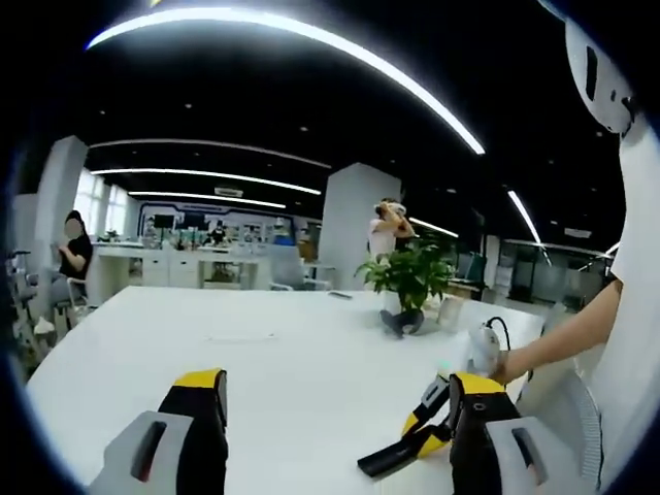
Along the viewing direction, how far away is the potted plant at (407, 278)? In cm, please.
77.3 centimeters
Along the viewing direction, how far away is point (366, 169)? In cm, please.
307.3 centimeters
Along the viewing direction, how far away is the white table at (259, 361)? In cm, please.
44.6 centimeters
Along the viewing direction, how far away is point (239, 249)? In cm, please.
278.4 centimeters
